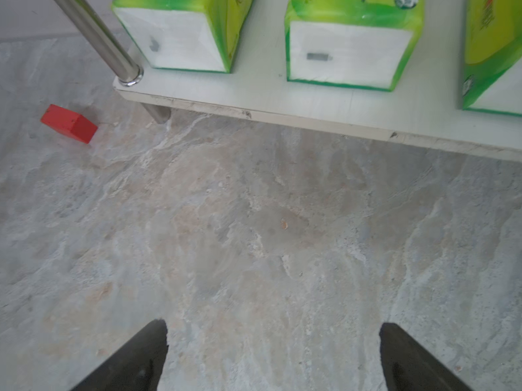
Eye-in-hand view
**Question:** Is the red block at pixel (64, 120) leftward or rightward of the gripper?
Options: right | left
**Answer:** left

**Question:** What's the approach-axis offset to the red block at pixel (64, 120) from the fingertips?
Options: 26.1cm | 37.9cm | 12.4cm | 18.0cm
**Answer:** 26.1cm

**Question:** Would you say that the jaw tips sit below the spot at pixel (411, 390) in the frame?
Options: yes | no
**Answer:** no

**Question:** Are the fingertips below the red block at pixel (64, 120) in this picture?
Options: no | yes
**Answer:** yes

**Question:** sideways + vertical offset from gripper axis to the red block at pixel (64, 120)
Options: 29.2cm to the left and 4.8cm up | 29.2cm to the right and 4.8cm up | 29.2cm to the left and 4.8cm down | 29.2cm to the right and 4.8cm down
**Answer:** 29.2cm to the left and 4.8cm up

